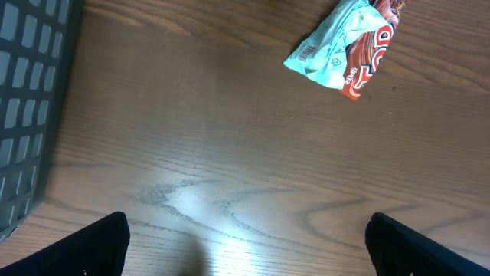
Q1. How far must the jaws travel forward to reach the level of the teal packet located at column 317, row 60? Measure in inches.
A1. 9.2 in.

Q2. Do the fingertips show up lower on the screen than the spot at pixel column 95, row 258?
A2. No.

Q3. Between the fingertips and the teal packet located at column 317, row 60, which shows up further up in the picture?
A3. The teal packet located at column 317, row 60.

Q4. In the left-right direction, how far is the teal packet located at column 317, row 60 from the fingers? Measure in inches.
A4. Right 3.3 in.

